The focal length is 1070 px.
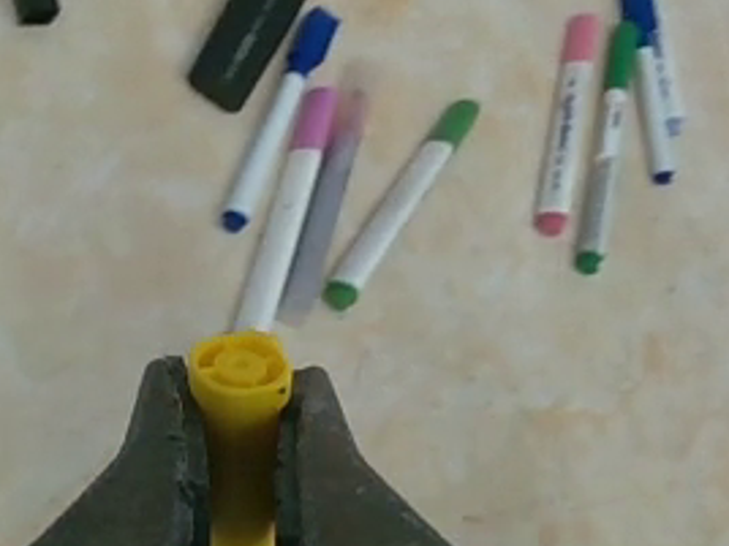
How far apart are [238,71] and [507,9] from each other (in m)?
0.17

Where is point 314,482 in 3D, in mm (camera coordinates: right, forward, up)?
(-5, 100, -20)

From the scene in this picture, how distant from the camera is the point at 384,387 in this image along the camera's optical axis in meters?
0.41

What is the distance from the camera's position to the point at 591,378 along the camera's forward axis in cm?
47.9

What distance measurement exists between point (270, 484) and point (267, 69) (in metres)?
0.33

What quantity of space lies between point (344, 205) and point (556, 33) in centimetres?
17.1

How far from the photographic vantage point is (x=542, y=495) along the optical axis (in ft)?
1.46

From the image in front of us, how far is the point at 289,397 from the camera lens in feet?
0.41

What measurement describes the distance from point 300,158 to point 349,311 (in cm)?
6.1

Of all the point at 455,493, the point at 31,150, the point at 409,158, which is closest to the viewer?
the point at 31,150

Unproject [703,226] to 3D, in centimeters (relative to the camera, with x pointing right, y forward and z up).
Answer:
(16.9, 55.6, 2.4)

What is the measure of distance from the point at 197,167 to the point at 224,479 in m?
0.30

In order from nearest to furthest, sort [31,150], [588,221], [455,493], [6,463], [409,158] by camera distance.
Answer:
1. [6,463]
2. [31,150]
3. [455,493]
4. [409,158]
5. [588,221]

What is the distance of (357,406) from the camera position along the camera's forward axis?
0.40 meters

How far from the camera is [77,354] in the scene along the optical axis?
1.117 feet

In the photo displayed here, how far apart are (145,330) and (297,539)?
279mm

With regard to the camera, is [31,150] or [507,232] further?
[507,232]

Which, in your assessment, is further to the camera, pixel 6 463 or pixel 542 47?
pixel 542 47

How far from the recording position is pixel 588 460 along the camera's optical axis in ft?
1.53

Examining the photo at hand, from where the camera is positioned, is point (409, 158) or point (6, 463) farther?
point (409, 158)

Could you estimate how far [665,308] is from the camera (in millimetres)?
521

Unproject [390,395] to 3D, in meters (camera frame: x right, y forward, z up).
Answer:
(0.009, 0.412, -0.047)

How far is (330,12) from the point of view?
16.77 inches
